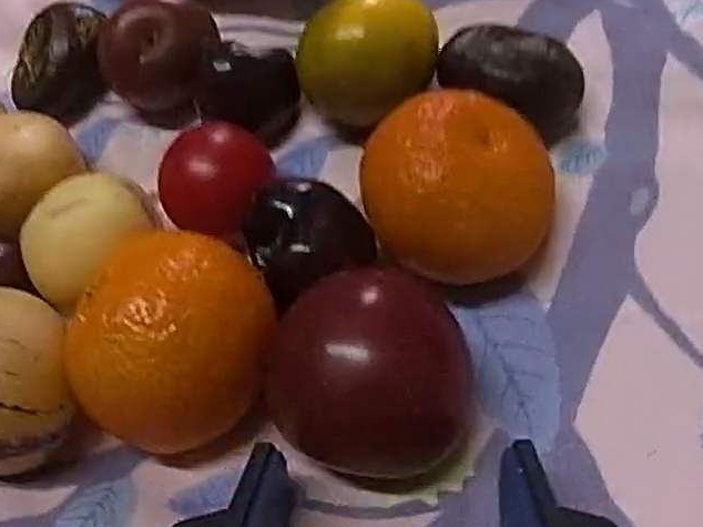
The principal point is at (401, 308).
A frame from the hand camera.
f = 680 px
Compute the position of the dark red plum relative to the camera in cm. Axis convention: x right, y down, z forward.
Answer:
(-0.5, 1.5, 11.7)
